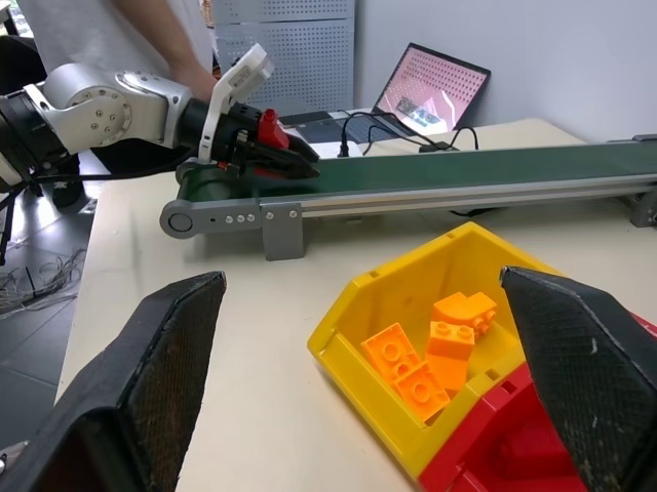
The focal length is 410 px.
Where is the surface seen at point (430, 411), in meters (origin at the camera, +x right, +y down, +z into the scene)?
(0.071, 0.108, 0.263)

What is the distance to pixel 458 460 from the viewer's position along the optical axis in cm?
21.2

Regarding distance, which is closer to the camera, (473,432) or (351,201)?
(473,432)

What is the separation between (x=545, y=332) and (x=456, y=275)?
11.44 inches

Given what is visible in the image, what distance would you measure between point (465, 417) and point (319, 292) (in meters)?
0.20

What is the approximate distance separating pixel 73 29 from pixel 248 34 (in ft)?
2.62

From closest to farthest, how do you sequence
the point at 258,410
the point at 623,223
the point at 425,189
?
the point at 258,410 → the point at 425,189 → the point at 623,223

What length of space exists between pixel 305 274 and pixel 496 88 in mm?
764

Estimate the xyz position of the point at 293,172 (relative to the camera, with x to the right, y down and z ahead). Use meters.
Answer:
(-0.030, -0.075, 0.413)

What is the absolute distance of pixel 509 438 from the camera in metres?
0.24

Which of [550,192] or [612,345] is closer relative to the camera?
[612,345]

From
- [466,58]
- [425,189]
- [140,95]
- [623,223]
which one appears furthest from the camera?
[466,58]

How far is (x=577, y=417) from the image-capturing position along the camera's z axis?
72mm

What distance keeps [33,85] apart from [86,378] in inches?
14.68

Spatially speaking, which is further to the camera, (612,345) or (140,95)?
(140,95)

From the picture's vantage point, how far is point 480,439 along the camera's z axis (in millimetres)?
216

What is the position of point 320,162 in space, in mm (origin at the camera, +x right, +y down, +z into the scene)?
(-2, -98, 474)

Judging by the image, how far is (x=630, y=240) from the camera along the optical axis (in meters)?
0.48

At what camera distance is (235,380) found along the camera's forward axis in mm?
318

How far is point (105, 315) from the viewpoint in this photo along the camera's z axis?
379 mm

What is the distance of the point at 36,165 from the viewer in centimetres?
32.9

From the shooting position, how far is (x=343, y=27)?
1.48 meters

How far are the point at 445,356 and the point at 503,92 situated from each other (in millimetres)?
814
